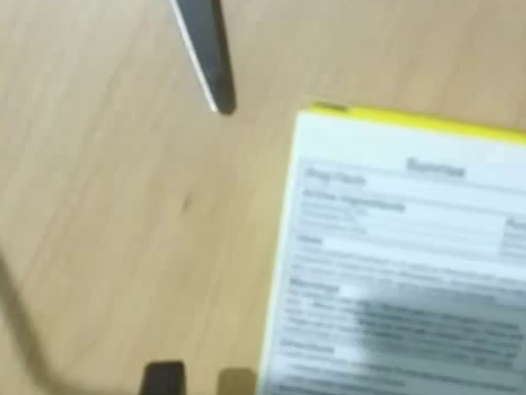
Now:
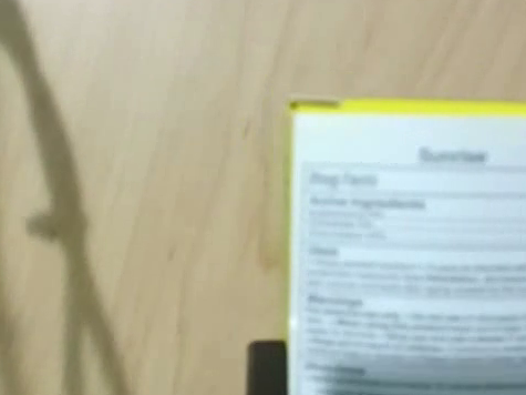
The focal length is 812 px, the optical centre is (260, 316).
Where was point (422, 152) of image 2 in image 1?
moved
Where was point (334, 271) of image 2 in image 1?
moved
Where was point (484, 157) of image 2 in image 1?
moved
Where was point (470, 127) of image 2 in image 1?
moved
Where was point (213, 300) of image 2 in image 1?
out of view
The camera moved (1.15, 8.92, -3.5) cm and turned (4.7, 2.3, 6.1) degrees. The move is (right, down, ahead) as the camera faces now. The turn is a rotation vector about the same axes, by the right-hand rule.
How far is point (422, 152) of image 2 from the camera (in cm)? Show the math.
In image 1: it moved, so can't triangulate
Depth ≈ 12.8 cm
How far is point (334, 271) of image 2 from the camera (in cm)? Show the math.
In image 1: it moved, so can't triangulate
Depth ≈ 13.7 cm
